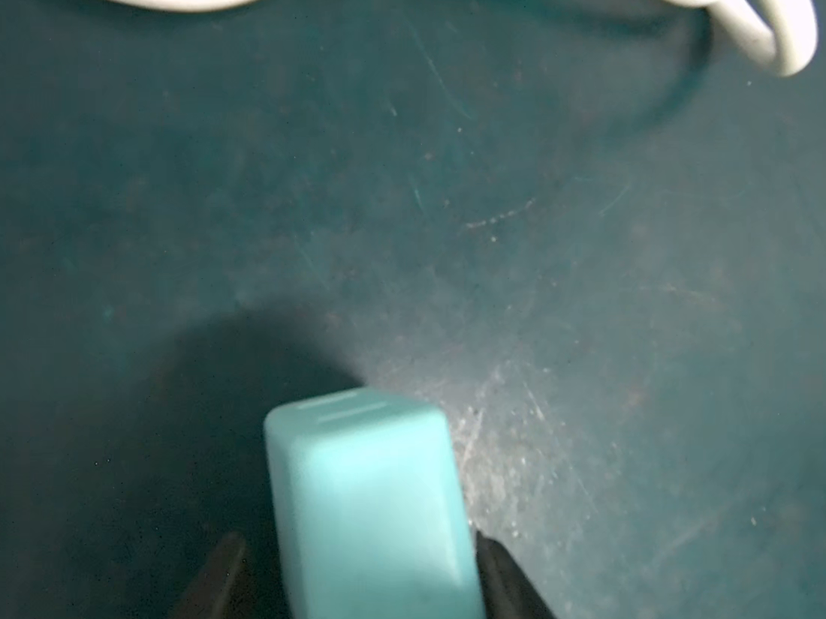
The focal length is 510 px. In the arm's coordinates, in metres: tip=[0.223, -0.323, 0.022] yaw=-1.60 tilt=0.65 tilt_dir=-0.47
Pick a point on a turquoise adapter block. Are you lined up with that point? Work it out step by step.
Turquoise adapter block: pixel (367, 511)
Going straight down, the gripper lands at: (358, 568)
Offset right in the picture ≈ -0.005 m
Offset up in the picture ≈ 0.017 m
Picture right, in the arm's axes = (cos(yaw), sin(yaw)) = (cos(-1.60), sin(-1.60)) = (-0.029, -1.000)
Picture up, in the arm's axes = (-sin(yaw), cos(yaw)) = (1.000, -0.029)
Move = offset right × picture right + offset up × picture up = -0.005 × (-0.029, -1.000) + 0.017 × (1.000, -0.029) = (0.017, 0.005) m
New position = tip + move = (0.223, -0.323) + (0.017, 0.005) = (0.240, -0.318) m
Distance to move = √(0.017² + 0.005²) = 0.018 m
Lined up (within 0.02 m)? 0.018 < 0.02, so yes
